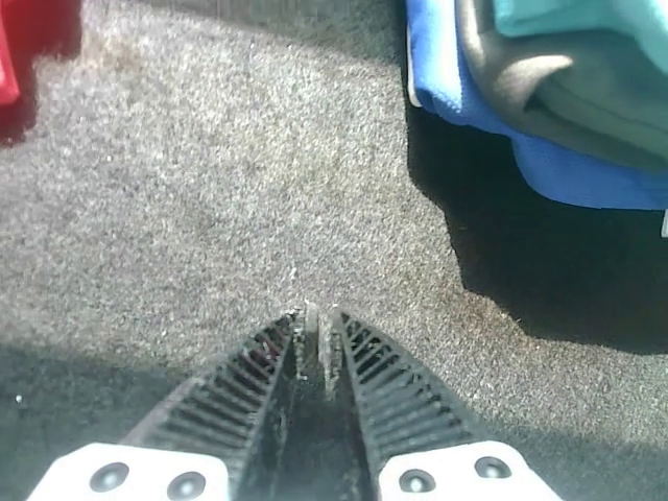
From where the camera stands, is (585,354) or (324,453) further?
(585,354)

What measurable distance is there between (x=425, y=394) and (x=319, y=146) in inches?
3.80

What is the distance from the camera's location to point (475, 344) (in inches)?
6.50

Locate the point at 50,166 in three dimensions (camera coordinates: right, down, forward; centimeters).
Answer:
(-8.4, -2.4, 14.4)

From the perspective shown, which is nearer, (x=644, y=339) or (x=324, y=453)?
(x=324, y=453)

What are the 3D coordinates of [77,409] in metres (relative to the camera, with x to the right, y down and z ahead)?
(-0.068, 0.045, 0.130)

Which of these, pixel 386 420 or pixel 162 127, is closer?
pixel 386 420

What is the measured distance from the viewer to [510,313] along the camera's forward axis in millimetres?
170

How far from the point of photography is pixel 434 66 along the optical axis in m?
0.144

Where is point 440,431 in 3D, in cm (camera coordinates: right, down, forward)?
(2.0, 3.4, 8.7)

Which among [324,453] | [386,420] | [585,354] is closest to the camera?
[386,420]

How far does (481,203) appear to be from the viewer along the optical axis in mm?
175

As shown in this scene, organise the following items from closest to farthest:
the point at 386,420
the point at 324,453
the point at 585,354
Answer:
the point at 386,420
the point at 324,453
the point at 585,354

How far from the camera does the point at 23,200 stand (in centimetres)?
14.1

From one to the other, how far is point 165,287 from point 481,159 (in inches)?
4.75

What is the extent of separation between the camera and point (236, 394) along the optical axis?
0.097 meters

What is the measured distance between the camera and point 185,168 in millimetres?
153

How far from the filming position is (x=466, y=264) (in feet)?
0.556

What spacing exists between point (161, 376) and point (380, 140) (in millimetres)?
106

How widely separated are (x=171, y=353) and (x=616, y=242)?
0.167 meters

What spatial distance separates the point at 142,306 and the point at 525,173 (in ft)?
0.424

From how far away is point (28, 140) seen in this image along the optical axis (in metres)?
0.144

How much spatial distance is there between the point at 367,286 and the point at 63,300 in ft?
0.306
